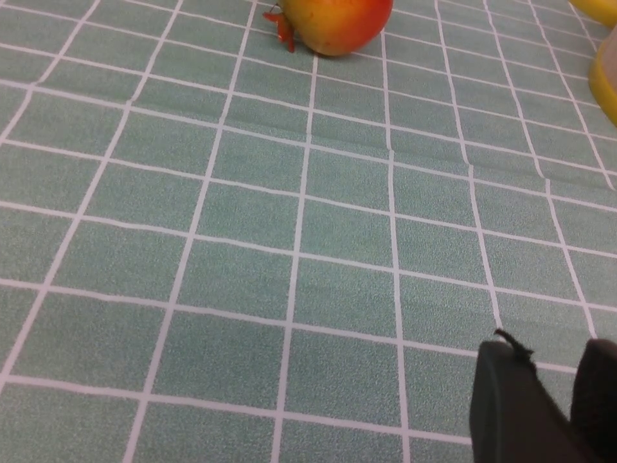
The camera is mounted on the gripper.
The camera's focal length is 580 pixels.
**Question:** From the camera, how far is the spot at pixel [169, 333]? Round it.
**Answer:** About 9 inches

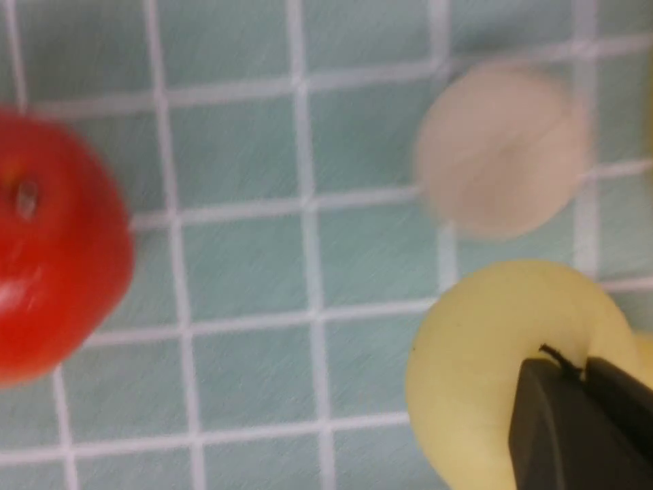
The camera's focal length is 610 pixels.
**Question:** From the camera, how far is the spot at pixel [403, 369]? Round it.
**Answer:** About 9 inches

